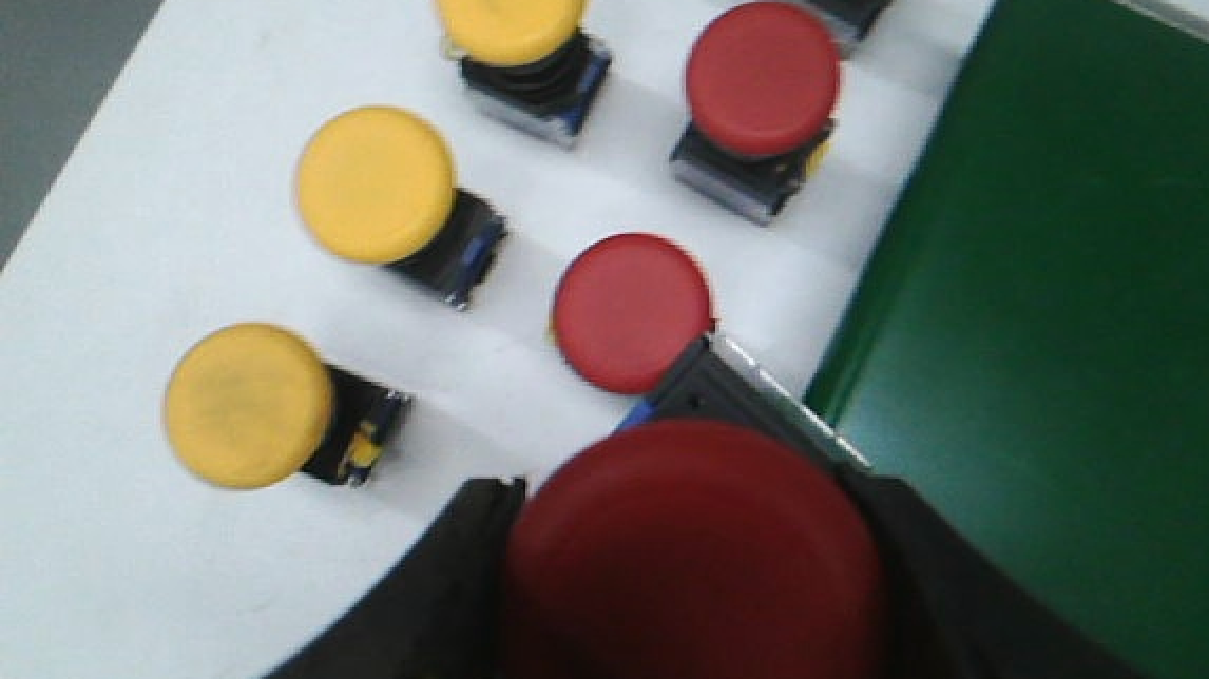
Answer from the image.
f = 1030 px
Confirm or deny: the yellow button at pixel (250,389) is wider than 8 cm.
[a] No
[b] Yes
[a]

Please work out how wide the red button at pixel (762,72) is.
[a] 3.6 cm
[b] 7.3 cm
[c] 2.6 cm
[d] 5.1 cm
[a]

